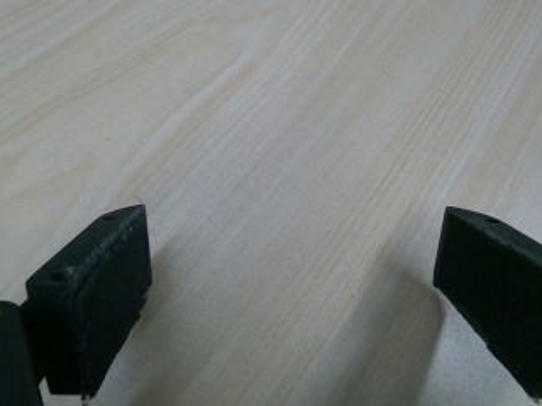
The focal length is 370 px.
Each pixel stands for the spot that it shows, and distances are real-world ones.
[request] What's the as-the-crow-flies distance from the spot at (x=17, y=110) to the spot at (x=131, y=38)?
[reply] Close to 5.1 centimeters.
[request] Compare the depth of the spot at (x=541, y=295) and the spot at (x=190, y=68). Which is farther?
[reply] My answer is the spot at (x=190, y=68).
[request] Estimate the distance that separates the spot at (x=214, y=83) and the spot at (x=441, y=381).
[reply] ~11.8 centimeters
[request] State how much farther from the camera the spot at (x=214, y=83) is than the spot at (x=441, y=381).
[reply] The spot at (x=214, y=83) sits 4.1 centimeters further back.
[request] Can you estimate how far the spot at (x=190, y=68) is from the spot at (x=541, y=295)?
[reply] They're about 12.7 centimeters apart.
[request] From the camera, how far is the spot at (x=17, y=110)?
[reply] 12.6 centimeters or so.
[request] Tell which is farther away: the spot at (x=131, y=38) or the spot at (x=180, y=161).
[reply] The spot at (x=131, y=38) is the more distant one.
